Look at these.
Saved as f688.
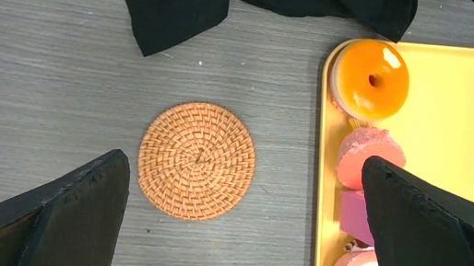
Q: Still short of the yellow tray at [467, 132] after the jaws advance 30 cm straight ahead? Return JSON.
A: {"value": false}
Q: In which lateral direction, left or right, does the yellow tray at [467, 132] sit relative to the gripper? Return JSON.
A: {"value": "right"}
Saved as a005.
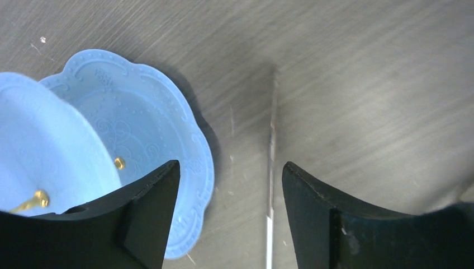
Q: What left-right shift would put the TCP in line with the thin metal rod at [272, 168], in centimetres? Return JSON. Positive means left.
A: {"left_cm": -4.3}
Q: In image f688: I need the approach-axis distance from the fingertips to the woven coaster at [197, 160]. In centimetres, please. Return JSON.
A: {"value_cm": 10.2}
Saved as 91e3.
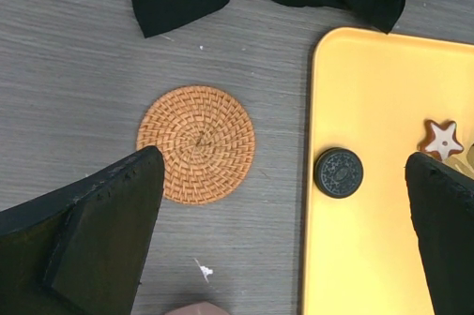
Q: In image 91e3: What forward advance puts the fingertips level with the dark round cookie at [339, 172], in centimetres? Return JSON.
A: {"value_cm": 11.0}
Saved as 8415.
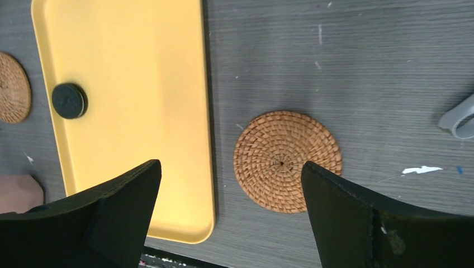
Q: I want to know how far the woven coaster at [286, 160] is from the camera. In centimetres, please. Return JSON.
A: {"value_cm": 24.1}
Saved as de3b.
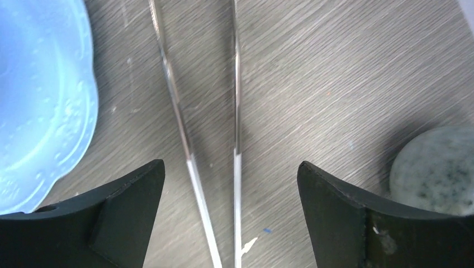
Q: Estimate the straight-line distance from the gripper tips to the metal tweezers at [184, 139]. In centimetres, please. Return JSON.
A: {"value_cm": 7.6}
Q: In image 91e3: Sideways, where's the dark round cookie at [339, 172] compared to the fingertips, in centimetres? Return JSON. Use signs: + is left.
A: {"left_cm": -4.8}
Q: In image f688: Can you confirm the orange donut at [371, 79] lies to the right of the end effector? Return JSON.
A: {"value": true}
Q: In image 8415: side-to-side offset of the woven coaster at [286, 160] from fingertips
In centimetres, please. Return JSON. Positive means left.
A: {"left_cm": -5.6}
